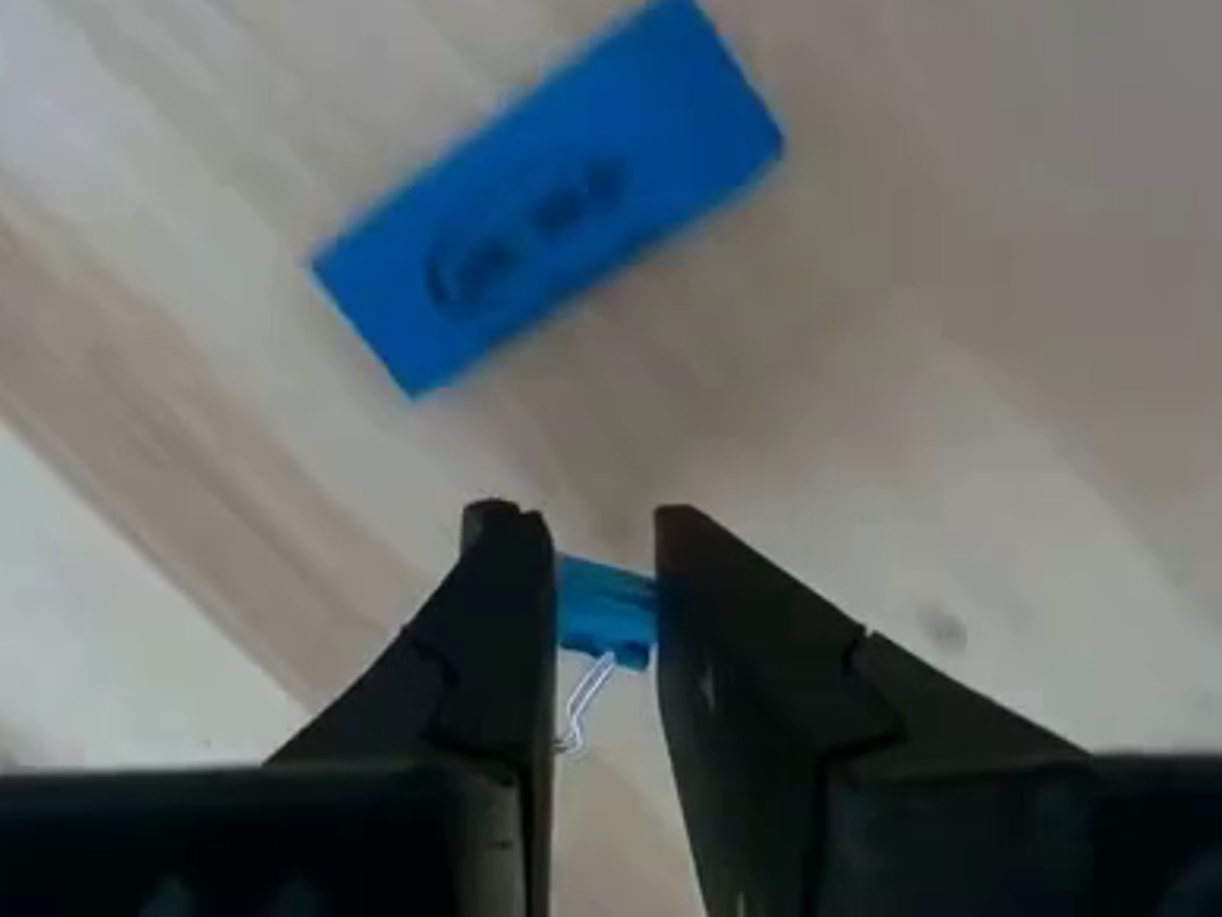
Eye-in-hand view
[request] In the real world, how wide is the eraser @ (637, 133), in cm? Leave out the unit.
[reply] 2.0
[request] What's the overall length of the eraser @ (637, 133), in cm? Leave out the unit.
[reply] 4.9
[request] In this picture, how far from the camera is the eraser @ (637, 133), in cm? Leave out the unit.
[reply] 10.6
